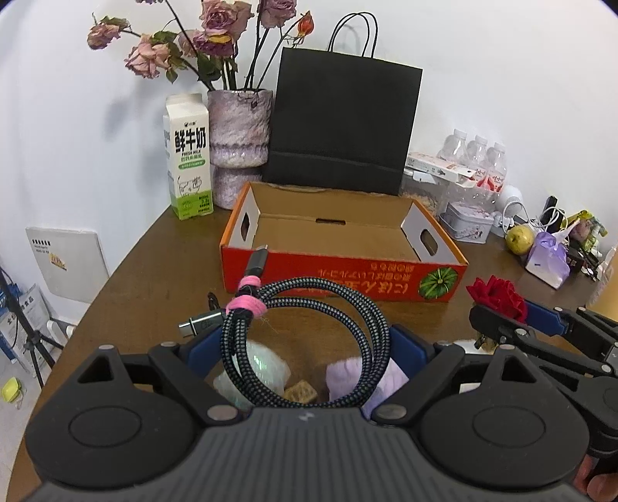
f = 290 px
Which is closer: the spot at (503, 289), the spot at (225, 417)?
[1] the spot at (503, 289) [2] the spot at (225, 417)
[2] the spot at (225, 417)
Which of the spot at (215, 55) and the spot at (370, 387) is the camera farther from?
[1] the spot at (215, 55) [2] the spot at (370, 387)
[1] the spot at (215, 55)
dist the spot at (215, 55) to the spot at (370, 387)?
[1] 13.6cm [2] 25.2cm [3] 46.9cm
[3] 46.9cm
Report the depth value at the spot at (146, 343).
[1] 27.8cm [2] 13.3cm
[1] 27.8cm
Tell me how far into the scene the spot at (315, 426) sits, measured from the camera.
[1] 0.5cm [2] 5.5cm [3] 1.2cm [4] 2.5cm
[2] 5.5cm
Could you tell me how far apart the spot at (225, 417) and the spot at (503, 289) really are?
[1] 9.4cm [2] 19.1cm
[2] 19.1cm
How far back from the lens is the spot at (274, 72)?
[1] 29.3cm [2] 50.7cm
[2] 50.7cm
